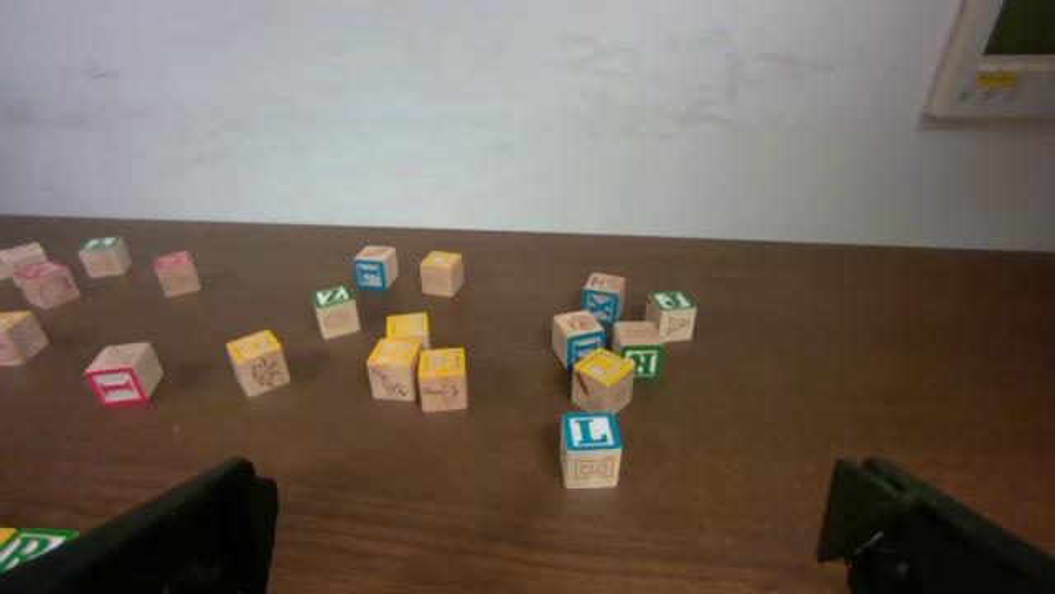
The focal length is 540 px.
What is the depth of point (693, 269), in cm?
54.8
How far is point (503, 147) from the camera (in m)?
0.586
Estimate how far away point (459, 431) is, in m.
0.346
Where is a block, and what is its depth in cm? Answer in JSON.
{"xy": [590, 443], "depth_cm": 29.5}
